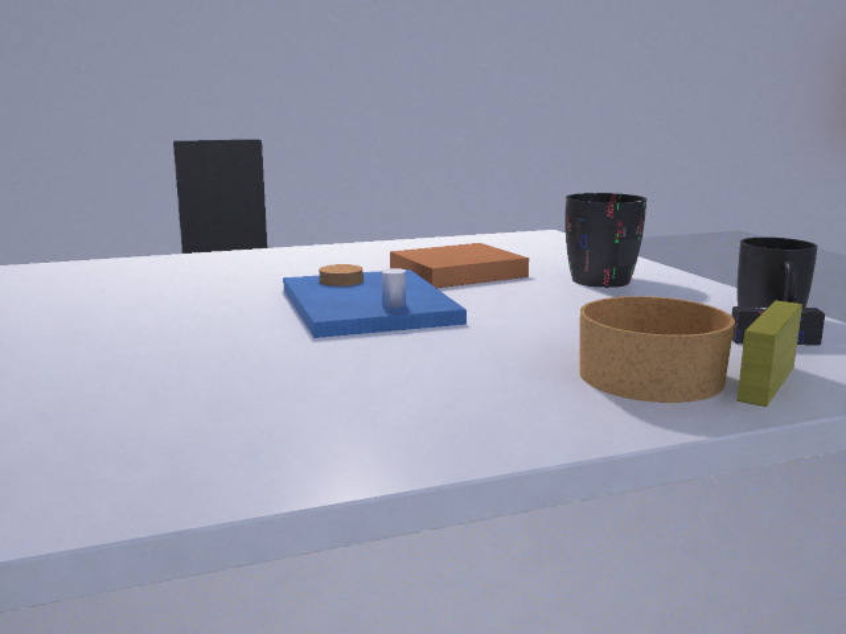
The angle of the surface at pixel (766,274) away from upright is 1°.
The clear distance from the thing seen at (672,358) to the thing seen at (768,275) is 14 cm.
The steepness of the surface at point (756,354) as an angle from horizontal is 90°.
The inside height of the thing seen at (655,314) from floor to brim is 5 cm.
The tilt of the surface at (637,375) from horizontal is 87°.
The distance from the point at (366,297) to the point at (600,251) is 30 cm.
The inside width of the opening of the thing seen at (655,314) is 12 cm.
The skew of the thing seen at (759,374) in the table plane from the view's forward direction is 34°.
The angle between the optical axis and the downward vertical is 74°.
